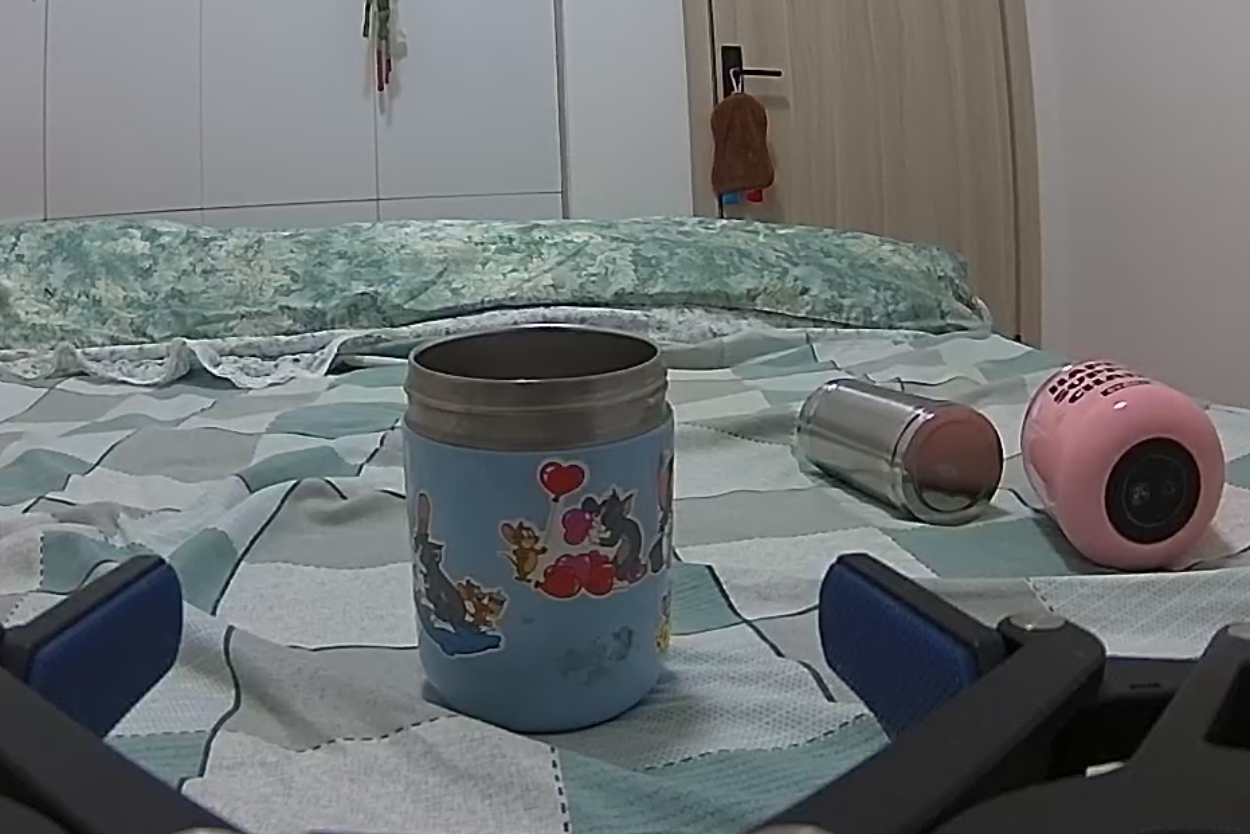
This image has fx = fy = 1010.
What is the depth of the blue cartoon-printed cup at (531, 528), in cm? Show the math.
Real size: about 7.6 cm
Edge pixels: (410, 537), (672, 518)
Size in the image = sqrt((672 - 410)^2 + (537 - 518)^2) = 263 px
Depth = focal length * real size / size in the image = 1010 * 7.6 / 263 = 29.2 cm
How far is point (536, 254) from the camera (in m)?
1.17
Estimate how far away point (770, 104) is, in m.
2.27
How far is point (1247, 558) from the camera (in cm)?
32.6
